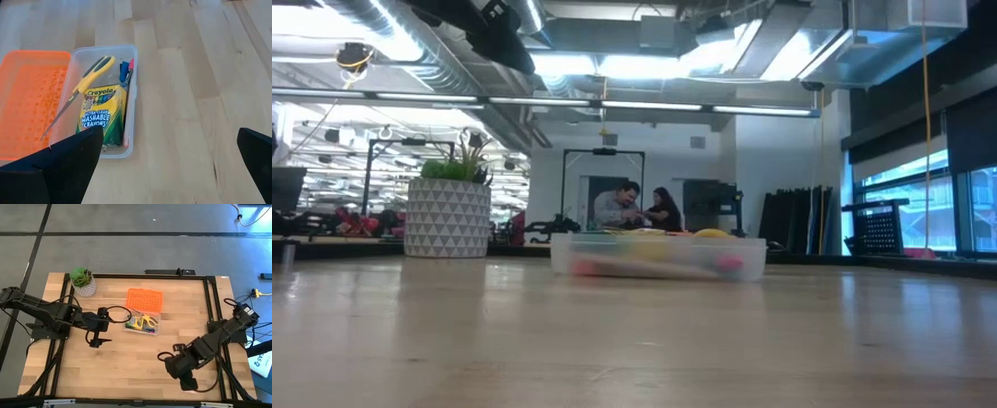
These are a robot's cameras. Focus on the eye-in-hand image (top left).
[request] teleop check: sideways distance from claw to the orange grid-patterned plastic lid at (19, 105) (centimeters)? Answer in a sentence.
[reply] The left-right offset of the orange grid-patterned plastic lid at (19, 105) with respect to the end effector is 27.5 centimeters to the left.
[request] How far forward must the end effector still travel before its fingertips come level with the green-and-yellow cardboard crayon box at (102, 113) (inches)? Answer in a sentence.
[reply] Along the tool axis, the green-and-yellow cardboard crayon box at (102, 113) sits beyond the tool tip by 6.7 inches.
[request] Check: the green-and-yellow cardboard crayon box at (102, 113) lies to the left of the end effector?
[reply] yes
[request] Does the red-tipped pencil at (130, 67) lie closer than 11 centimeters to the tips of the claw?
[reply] no
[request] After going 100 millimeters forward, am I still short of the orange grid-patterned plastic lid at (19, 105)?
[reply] yes
